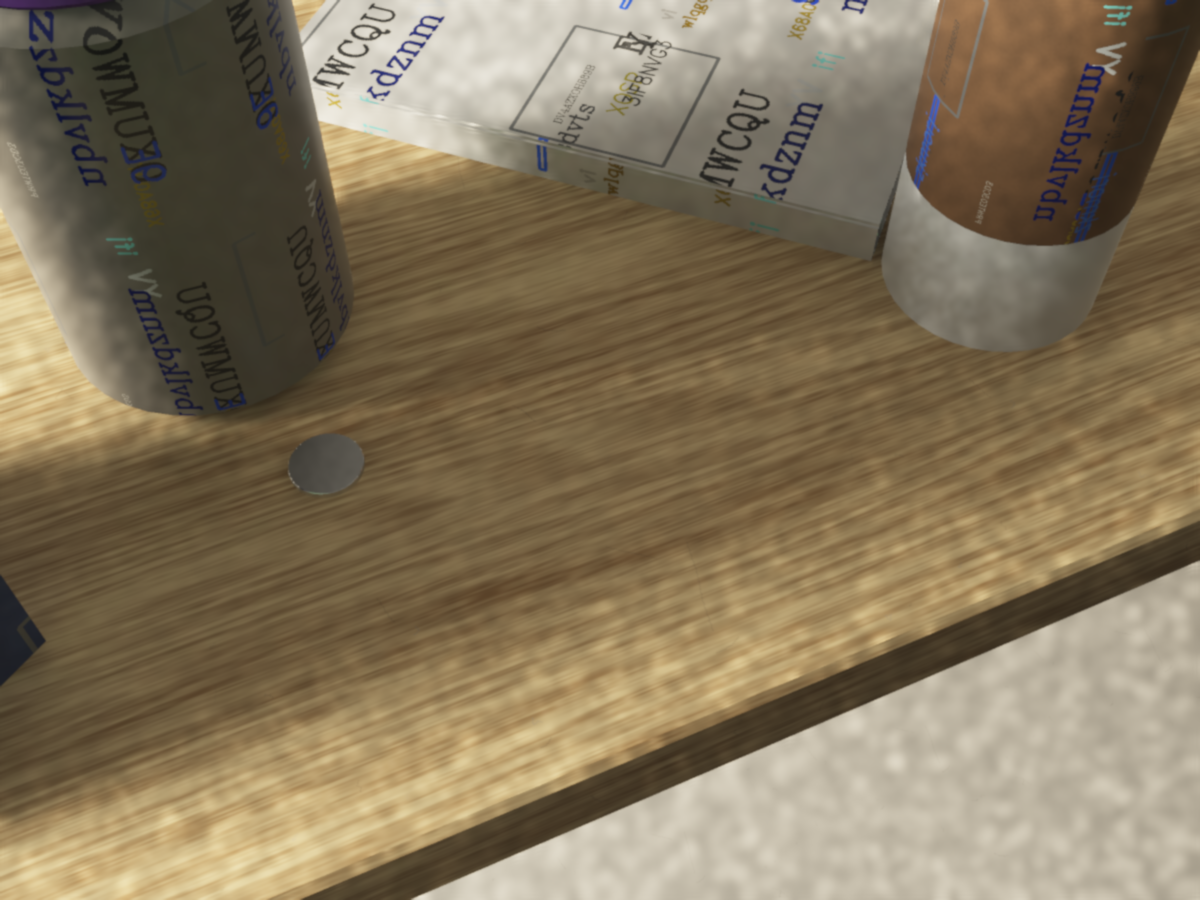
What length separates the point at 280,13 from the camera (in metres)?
0.29

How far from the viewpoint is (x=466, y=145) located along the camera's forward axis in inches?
16.19

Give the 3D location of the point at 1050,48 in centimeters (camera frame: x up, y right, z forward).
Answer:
(8.7, 9.7, 29.2)

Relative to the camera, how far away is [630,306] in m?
0.38

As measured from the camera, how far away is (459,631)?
31.6 cm

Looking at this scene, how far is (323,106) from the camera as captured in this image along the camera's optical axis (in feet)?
1.38

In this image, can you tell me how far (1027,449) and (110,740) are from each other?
0.764 ft

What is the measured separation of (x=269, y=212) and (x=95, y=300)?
46mm

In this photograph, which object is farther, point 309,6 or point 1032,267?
point 309,6

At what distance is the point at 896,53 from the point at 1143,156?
12.2cm

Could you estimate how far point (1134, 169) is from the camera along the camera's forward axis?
1.058ft

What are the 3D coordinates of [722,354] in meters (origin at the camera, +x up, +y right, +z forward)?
(0.026, 0.033, 0.367)

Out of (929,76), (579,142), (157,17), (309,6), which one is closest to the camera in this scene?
(157,17)

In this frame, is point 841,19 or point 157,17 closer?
point 157,17

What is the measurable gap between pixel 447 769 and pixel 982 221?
18.4 centimetres

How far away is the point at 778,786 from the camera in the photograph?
113.8 centimetres

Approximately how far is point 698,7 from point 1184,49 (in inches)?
7.12

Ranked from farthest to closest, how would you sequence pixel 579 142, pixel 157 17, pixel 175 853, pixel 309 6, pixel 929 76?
pixel 309 6 > pixel 579 142 > pixel 929 76 > pixel 175 853 > pixel 157 17

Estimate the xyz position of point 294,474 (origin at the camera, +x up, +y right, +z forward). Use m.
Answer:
(-0.006, -0.077, 0.341)

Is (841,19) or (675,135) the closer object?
(675,135)

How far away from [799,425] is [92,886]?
0.651 ft

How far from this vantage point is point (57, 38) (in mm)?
257

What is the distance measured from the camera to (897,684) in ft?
1.10
